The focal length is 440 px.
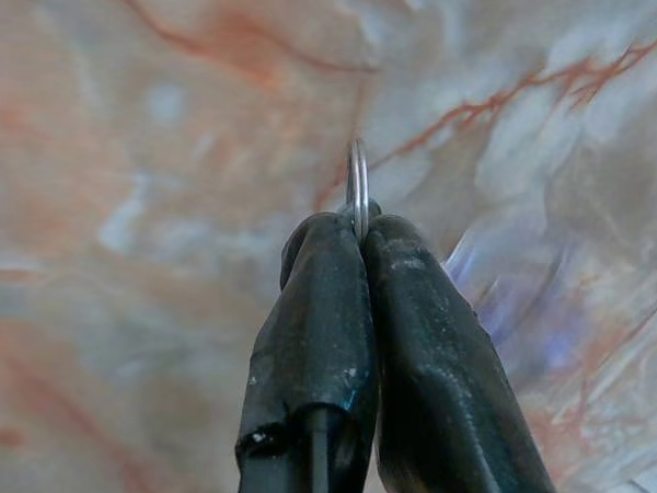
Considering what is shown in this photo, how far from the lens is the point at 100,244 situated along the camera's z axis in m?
0.158

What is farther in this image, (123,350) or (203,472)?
(203,472)

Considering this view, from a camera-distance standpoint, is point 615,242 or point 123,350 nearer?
point 123,350

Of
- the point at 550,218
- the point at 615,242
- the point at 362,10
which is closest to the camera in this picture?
the point at 362,10

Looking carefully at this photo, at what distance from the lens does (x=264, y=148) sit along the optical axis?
0.530 ft

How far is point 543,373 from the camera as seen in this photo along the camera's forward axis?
1.100 feet

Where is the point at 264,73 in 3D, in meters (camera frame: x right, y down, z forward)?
(-0.021, -0.058, 0.147)

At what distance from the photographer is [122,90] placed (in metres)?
0.134

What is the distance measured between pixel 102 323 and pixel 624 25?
0.819 feet

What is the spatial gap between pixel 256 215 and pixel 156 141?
46 mm

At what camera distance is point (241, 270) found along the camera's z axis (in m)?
0.185

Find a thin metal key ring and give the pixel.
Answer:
(356,192)

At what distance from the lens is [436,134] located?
0.604ft

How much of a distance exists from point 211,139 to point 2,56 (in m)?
0.059

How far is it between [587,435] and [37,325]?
493mm

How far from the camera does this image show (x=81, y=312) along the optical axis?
0.169 metres

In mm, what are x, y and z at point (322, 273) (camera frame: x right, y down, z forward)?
(-1, 4, 67)

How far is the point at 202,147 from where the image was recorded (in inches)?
6.01
